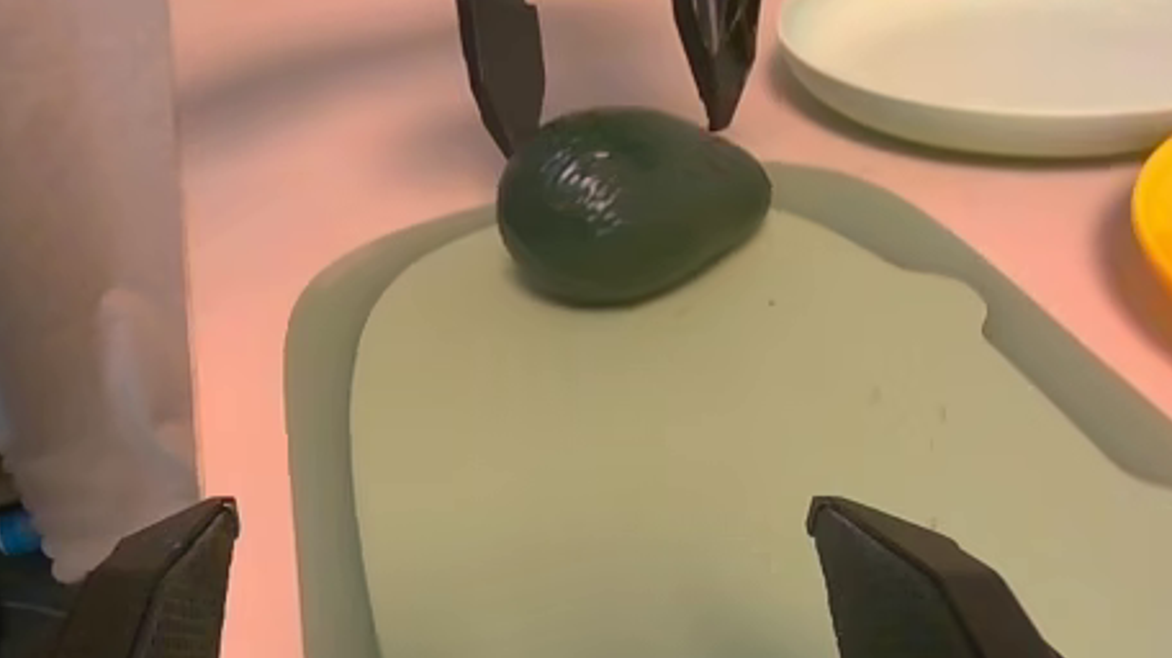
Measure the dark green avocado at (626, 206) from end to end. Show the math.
Real span ≈ 8.5 cm
Opposite edges: (497, 206), (769, 206)
Apparent span = 769 - 497 = 272 px
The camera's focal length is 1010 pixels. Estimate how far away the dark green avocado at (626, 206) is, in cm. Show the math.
Depth = focal length · real span / apparent span = 1010 · 8.5 / 272 = 31.6 cm
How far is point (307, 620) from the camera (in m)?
0.244
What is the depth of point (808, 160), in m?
0.366
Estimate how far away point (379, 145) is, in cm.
42.4
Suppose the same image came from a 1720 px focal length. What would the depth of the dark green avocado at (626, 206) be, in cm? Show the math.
Depth = focal length · real span / apparent span = 1720 · 8.5 / 272 = 53.8 cm
